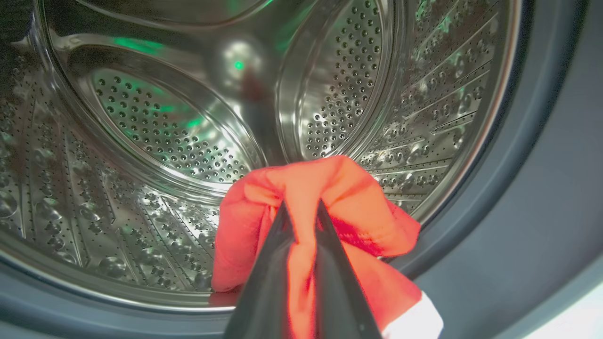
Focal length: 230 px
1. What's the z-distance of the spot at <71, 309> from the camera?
17.4 centimeters
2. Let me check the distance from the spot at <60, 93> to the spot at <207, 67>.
20.8 centimeters
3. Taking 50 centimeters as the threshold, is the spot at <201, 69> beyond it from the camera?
No
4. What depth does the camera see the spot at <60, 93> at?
30.3 centimeters
